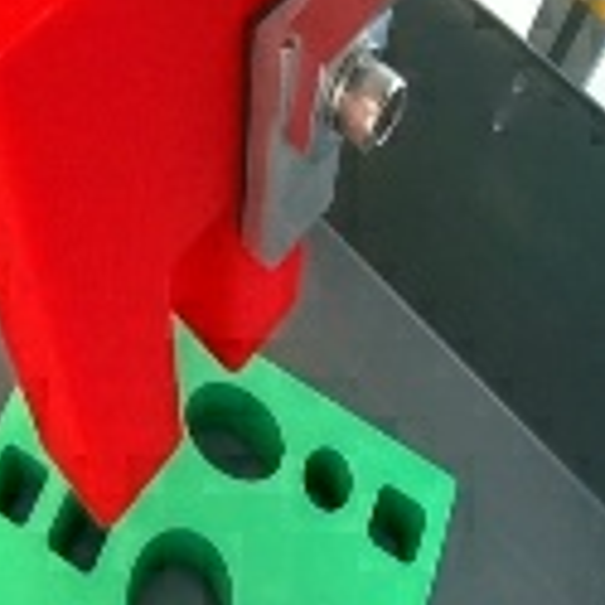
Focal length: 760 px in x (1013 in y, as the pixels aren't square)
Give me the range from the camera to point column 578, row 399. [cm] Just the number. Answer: 47.0
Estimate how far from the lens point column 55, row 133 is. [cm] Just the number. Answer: 10.0
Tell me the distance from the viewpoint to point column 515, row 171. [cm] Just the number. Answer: 44.0
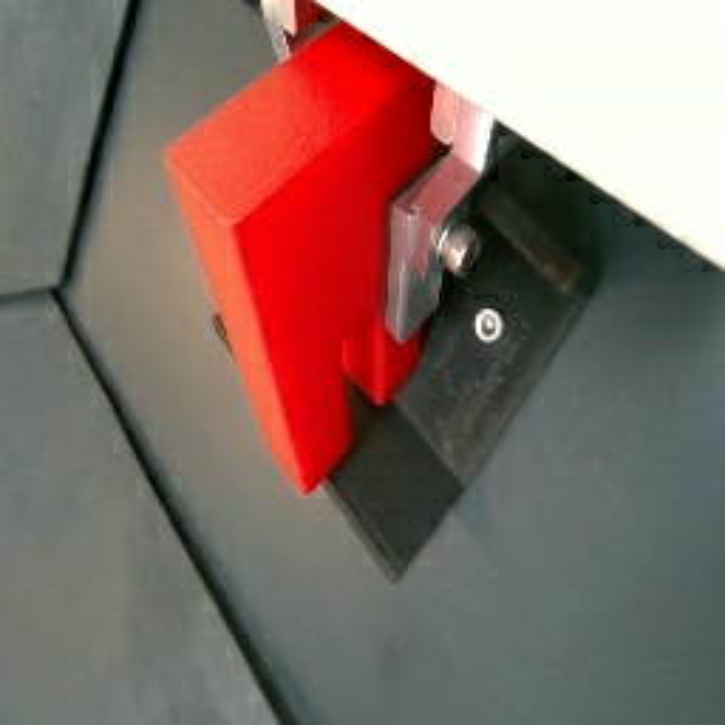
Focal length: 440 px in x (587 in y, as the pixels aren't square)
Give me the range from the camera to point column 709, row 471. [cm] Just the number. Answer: 14.3
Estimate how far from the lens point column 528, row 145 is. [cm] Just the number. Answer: 16.6
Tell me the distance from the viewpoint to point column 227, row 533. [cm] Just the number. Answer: 26.4
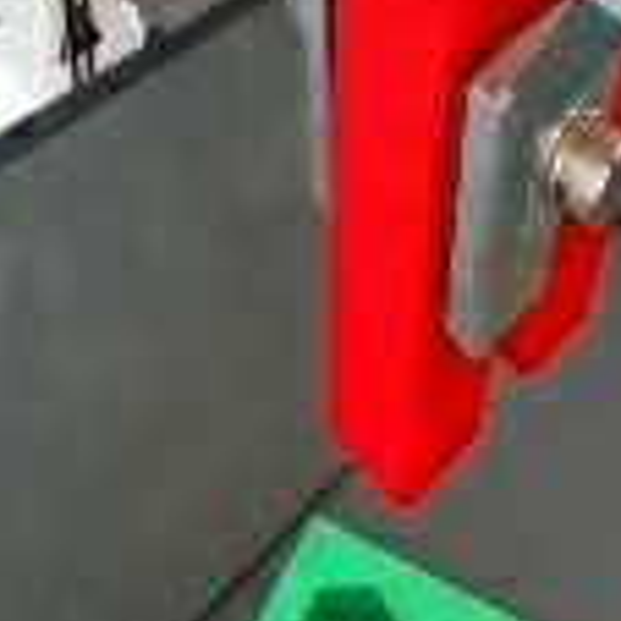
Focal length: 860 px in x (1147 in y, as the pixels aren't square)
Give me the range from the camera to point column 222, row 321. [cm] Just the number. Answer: 49.8
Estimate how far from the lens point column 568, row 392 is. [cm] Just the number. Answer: 55.8
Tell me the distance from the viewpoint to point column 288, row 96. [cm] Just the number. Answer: 53.7
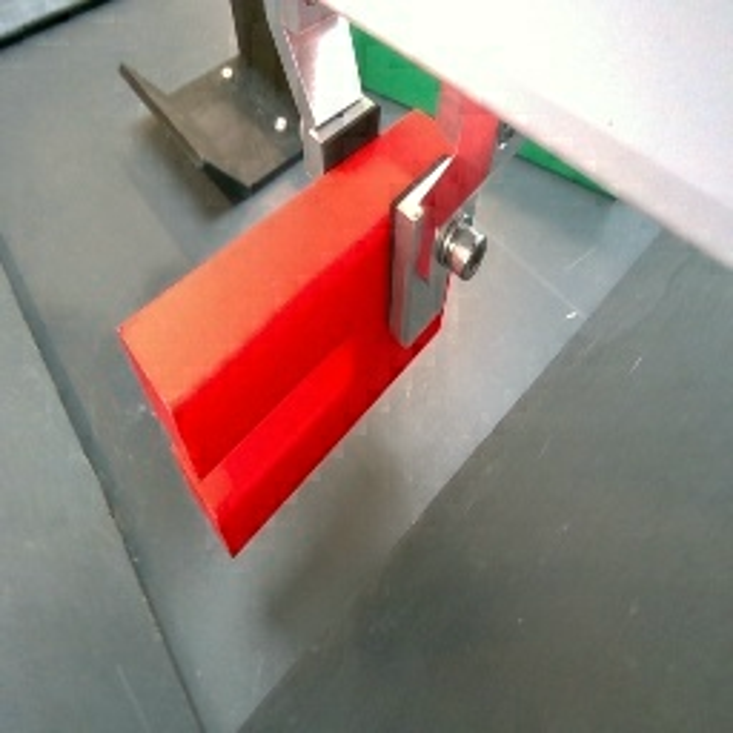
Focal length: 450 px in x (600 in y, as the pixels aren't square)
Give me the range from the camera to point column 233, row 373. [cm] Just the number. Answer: 9.9
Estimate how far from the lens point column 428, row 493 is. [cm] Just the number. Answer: 21.7
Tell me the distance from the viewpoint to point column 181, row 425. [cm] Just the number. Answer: 9.4
